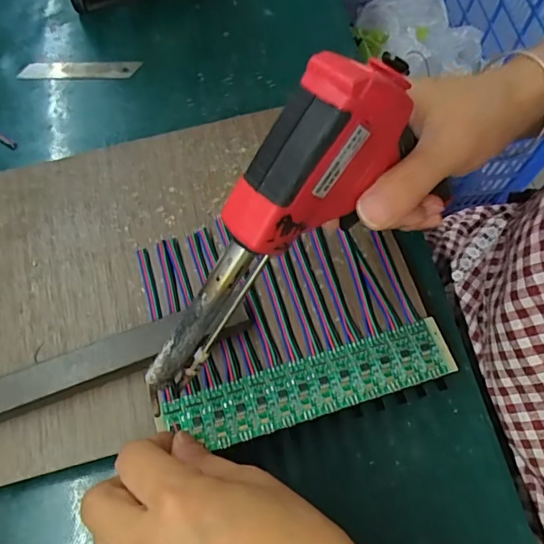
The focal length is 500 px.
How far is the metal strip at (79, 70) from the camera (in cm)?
42.3
